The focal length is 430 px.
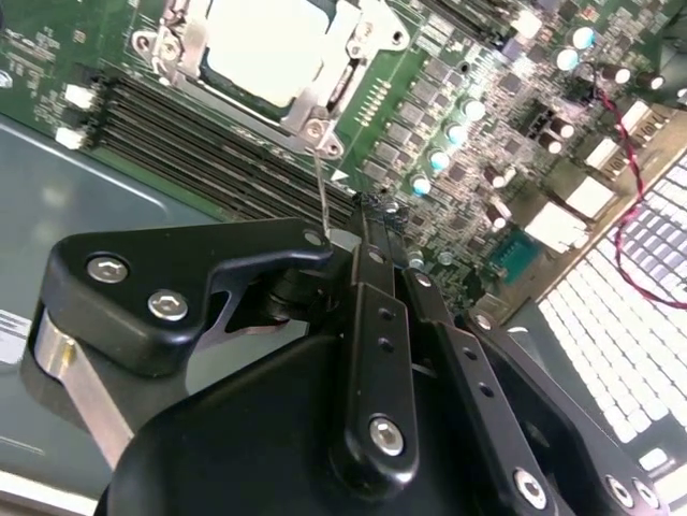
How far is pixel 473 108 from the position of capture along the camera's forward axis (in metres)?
0.18

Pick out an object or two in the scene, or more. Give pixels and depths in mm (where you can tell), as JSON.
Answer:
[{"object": "cpu cover", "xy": [185, 36], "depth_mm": 175}, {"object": "thin wire cpu locking lever", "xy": [320, 183]}, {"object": "red-black cable", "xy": [617, 119]}]

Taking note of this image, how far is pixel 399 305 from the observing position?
0.10 m

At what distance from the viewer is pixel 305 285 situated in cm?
10.9

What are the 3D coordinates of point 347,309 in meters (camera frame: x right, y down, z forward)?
(0.001, 0.012, 0.095)

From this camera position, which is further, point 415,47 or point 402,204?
point 402,204

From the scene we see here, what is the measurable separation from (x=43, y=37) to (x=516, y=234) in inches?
9.37

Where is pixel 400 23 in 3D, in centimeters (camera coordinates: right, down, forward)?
(2.4, -9.6, 17.5)

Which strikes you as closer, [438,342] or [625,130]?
[438,342]

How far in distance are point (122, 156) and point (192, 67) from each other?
5.9 cm

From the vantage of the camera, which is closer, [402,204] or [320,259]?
[320,259]

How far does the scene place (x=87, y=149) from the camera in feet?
0.64

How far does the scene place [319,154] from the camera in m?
0.20

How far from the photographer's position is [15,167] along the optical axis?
0.20m

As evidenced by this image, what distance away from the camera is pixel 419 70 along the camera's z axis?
18.5 centimetres

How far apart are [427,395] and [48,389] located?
0.239 feet

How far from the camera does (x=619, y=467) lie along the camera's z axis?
8.2cm

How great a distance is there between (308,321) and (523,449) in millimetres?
59
